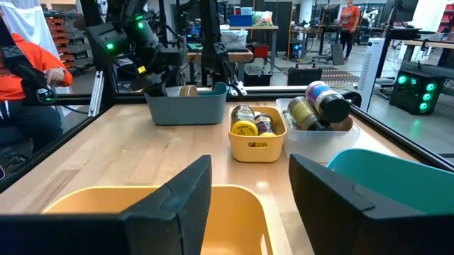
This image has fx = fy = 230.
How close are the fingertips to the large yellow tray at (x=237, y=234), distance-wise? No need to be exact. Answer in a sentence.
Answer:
Measured from the fingertips, the large yellow tray at (x=237, y=234) is 19cm away.
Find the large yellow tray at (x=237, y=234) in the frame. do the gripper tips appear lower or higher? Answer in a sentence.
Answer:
The gripper tips are higher in the frame.
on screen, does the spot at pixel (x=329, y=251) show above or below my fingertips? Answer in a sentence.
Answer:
The spot at pixel (x=329, y=251) appears below the fingertips in the frame.
